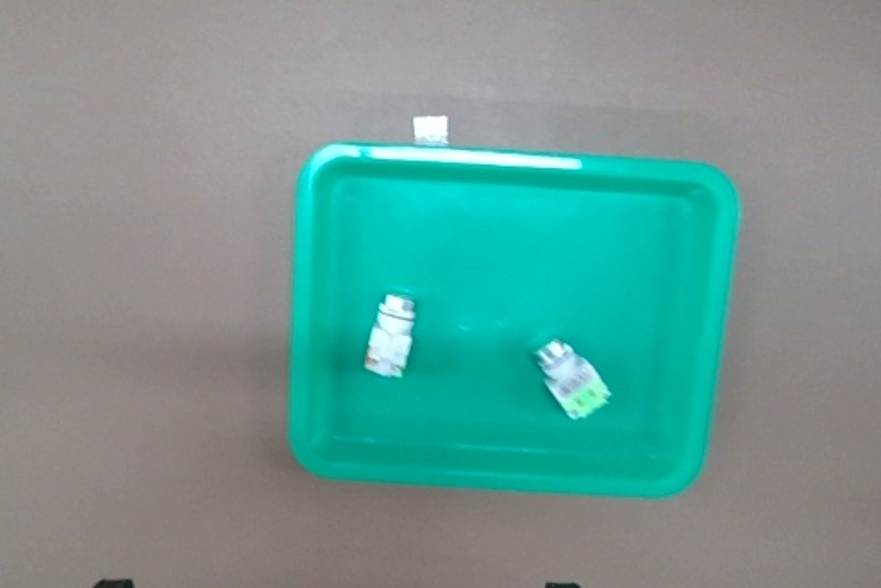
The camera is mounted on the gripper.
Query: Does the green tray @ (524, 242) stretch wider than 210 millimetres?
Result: yes
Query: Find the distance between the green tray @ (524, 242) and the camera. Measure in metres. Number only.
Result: 0.551
